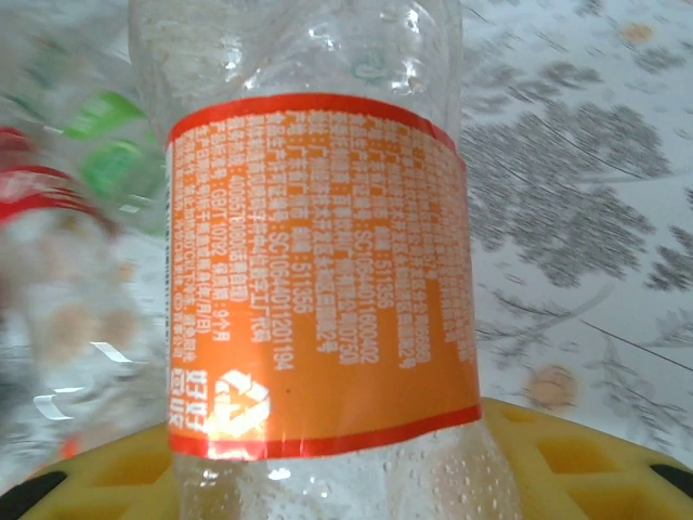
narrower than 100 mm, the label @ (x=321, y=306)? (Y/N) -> Y
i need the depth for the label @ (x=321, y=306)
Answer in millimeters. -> I'd say 58 mm.
